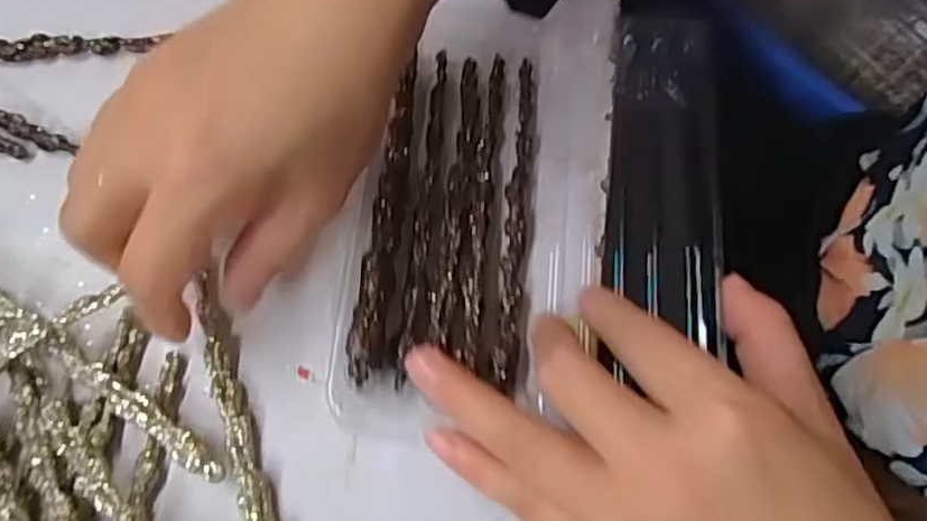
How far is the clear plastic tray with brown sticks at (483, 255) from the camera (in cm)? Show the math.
Edges: (475, 57), (415, 434)
Real size ≈ 15.6 cm
Apparent size = sqrt((475 - 415)^2 + (434 - 57)^2) = 382 px
Focal length ≈ 730 px
Distance from the camera = focal length * real size / apparent size = 730 * 15.6 / 382 = 29.8 cm
